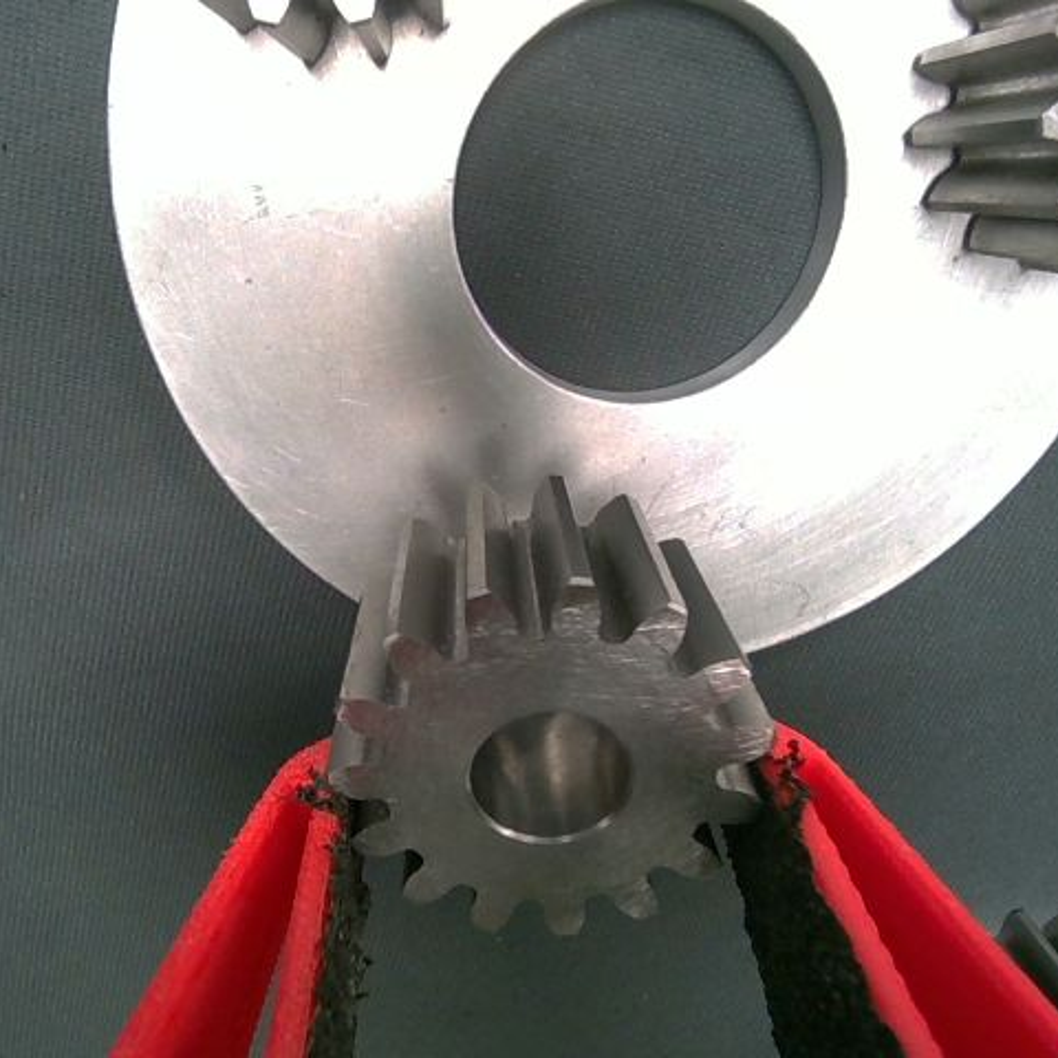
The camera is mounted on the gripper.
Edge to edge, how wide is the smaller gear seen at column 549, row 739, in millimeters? It's about 38 mm across.
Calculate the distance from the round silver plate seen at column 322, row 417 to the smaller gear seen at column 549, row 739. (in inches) Straight line: 2.2 in.
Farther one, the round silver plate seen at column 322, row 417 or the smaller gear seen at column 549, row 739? The round silver plate.
